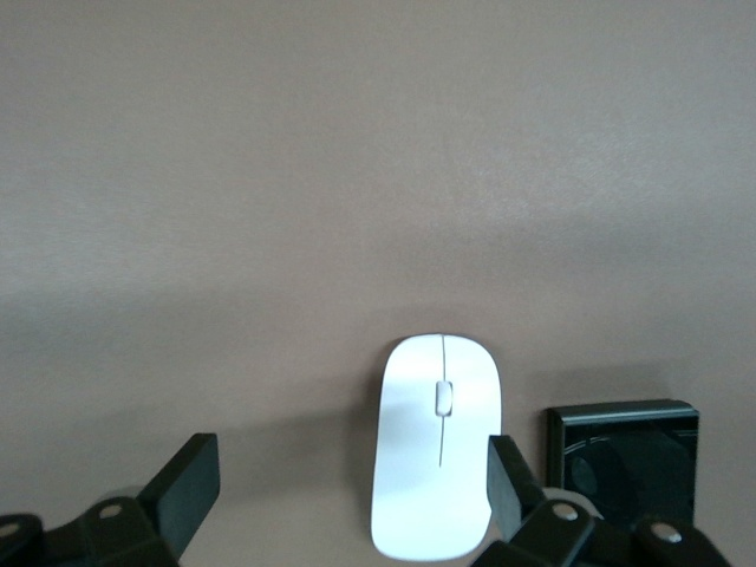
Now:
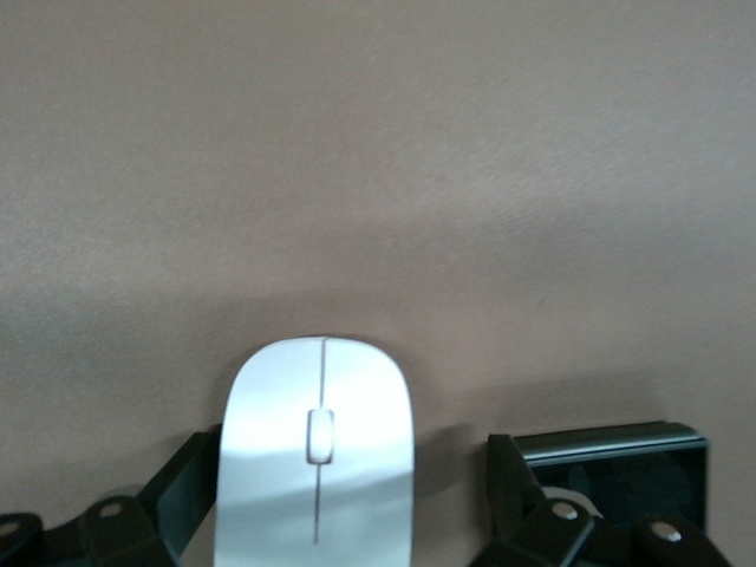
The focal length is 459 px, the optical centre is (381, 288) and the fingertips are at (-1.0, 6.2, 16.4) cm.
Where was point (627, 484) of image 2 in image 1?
[641, 440]
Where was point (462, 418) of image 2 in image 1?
[529, 392]
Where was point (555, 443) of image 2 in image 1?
[592, 411]
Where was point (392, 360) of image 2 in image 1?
[487, 351]
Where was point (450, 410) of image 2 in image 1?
[521, 386]
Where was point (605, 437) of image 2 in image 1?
[626, 408]
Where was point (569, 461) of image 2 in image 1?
[601, 422]
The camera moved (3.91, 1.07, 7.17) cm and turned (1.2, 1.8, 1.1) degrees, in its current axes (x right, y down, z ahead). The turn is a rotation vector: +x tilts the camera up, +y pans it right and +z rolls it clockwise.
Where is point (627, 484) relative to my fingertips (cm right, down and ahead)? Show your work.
Match in image 1: (641, 440)
Lens distortion: small
Without the rotation = (641, 440) rotated by (-1.2, -1.8, -1.1) degrees = (627, 443)
Parallax in y = 443 − 484 = -41 px
Pixels from centre = 443 − 288 = 155 px
Depth = (focal length × move down − pixels from centre × move ahead) / parallax = (459 × 1.07 − 155 × 7.17) / (-41) = (491.13 − 1111.35) / (-41) = -620.22 / (-41) = 15.1 cm
Right of the camera = (x − centre x) × depth / focal length = (627 − 381) × 15.1 / 459 = 8.1 cm
Down from the camera = (y − centre y) × depth / focal length = (484 − 288) × 15.1 / 459 = 6.4 cm
Offset = (right, down, depth) − fingertips = (8.1, 6.4, 15.1) − (-1.0, 6.2, 16.4) = (9.1, 0.2, -1.3) cm
Between the fingers? no
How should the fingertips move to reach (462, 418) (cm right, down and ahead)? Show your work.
Match in image 1: (529, 392)
Lens distortion: small
Without the rotation = (529, 392) rotated by (-1.2, -1.8, -1.1) degrees = (516, 398)
Parallax in x = 516 − 462 = 54 px
Pixels from centre = 516 − 381 = 135 px
Depth = (focal length × move right − pixels from centre × move ahead) / parallax = (459 × 3.91 − 135 × 7.17) / 54 = (1794.69 − 967.95) / 54 = 826.74 / 54 = 15.3 cm
Right of the camera = (x − centre x) × depth / focal length = (462 − 381) × 15.3 / 459 = 2.7 cm
Down from the camera = (y − centre y) × depth / focal length = (418 − 288) × 15.3 / 459 = 4.3 cm
Offset = (right, down, depth) − fingertips = (2.7, 4.3, 15.3) − (-1.0, 6.2, 16.4) = (3.7, -1.9, -1.1) cm
Between the fingers? no
